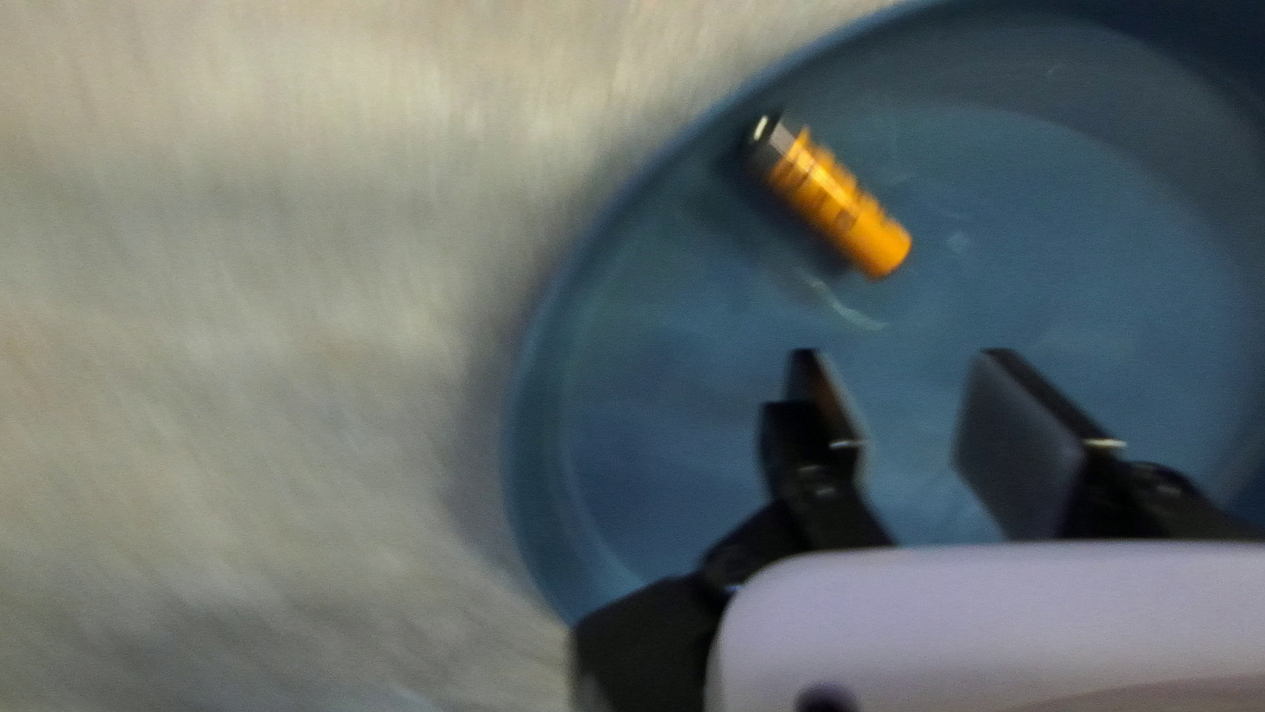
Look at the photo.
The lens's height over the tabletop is 16.8 centimetres.
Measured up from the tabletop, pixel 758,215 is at 0.0 centimetres.
